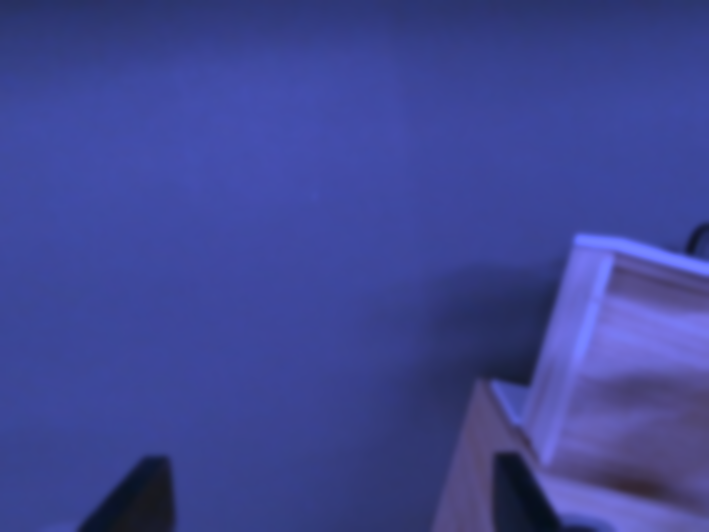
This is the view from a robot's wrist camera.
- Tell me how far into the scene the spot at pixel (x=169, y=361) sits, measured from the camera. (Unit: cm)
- I'd say 58.9 cm.
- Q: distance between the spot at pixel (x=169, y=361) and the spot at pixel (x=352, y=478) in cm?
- Around 23.7 cm, point to point.
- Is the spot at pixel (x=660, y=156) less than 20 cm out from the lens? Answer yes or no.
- No.
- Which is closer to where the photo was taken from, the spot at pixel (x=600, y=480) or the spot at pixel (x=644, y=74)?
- The spot at pixel (x=600, y=480), it seems.
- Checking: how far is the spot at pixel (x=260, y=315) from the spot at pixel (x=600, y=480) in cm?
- About 35.3 cm.
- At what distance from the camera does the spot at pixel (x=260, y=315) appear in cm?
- Looks like 57.6 cm.
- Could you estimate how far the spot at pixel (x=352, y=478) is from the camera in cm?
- It's 60.1 cm away.
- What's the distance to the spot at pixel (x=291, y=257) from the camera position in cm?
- Estimated at 56.5 cm.
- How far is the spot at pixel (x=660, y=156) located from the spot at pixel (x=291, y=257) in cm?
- roughly 38.0 cm
